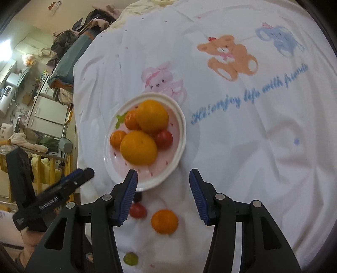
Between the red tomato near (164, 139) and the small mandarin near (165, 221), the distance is 5 inches.
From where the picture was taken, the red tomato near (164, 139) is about 8 inches away.
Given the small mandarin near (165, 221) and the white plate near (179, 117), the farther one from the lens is the white plate.
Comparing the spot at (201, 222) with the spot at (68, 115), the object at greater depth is the spot at (68, 115).
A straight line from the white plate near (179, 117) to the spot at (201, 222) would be 7 inches long.
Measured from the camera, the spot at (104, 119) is 13 inches away.
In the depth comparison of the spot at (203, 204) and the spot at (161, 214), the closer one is the spot at (203, 204).
